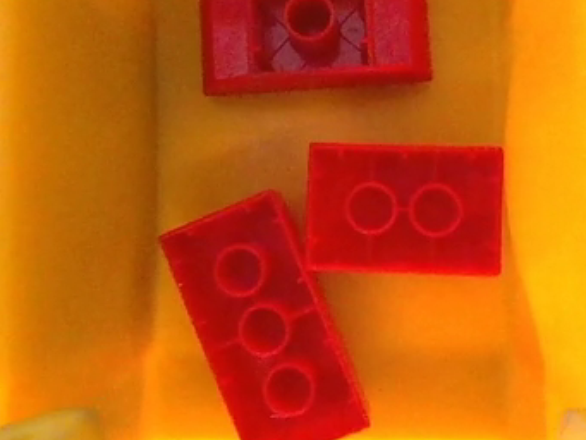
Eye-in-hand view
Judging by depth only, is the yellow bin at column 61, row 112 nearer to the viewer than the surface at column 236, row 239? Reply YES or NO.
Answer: YES.
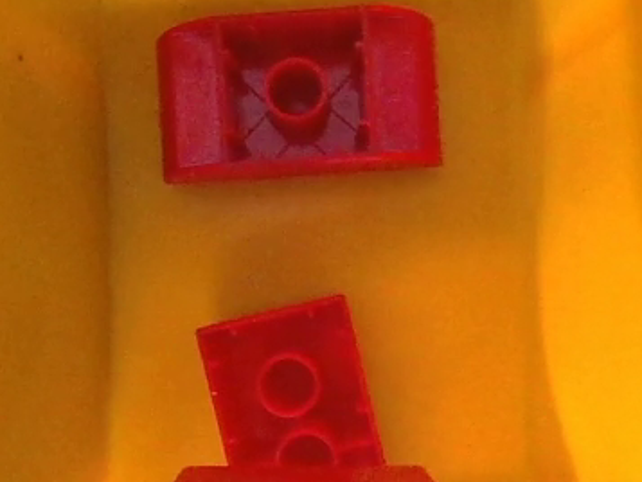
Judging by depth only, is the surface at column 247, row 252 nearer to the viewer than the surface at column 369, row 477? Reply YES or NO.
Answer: NO.
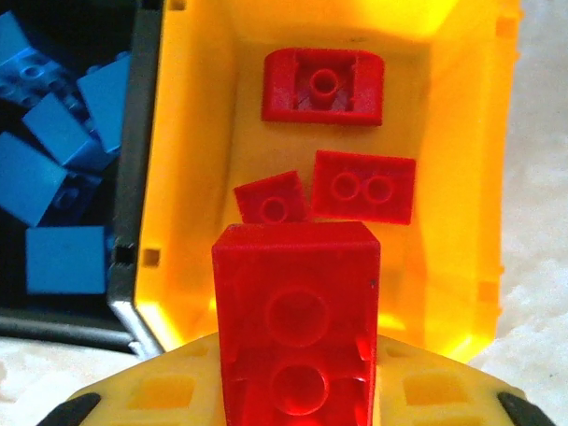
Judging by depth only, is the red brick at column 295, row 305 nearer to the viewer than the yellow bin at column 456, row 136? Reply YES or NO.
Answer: YES.
